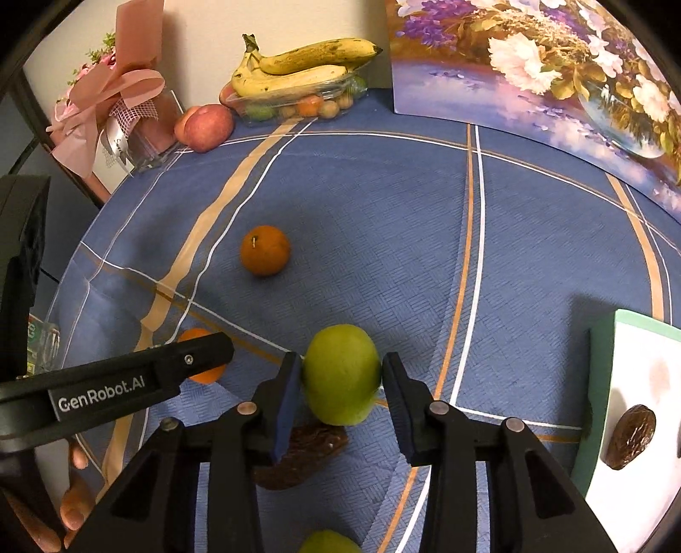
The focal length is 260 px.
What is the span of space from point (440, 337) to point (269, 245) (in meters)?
0.120

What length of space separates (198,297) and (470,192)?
23.1 cm

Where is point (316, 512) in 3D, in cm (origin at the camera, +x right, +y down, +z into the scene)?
(-1.3, 12.3, 10.7)

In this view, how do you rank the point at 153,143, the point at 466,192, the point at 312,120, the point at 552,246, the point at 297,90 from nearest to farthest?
the point at 552,246 → the point at 466,192 → the point at 297,90 → the point at 312,120 → the point at 153,143

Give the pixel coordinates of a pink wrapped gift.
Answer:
(115, 106)

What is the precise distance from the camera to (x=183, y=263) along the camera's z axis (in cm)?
20.5

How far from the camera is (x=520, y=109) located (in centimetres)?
18.3

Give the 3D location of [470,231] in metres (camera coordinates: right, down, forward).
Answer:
(0.092, -0.042, 0.164)

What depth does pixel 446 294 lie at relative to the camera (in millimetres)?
149

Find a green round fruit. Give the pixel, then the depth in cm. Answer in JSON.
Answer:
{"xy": [341, 383], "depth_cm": 10.5}

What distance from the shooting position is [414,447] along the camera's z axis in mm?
65

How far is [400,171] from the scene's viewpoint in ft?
0.662

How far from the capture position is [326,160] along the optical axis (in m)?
0.227

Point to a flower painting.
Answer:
[532,64]

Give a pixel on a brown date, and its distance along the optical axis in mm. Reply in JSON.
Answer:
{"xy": [304, 457], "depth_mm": 107}

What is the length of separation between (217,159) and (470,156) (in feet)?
0.983

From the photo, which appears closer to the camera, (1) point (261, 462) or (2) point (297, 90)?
(1) point (261, 462)

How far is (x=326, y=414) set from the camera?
0.109 meters

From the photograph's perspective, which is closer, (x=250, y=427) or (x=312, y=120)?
(x=250, y=427)

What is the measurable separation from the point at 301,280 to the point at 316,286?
0.039ft

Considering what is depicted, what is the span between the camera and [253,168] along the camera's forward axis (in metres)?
0.247
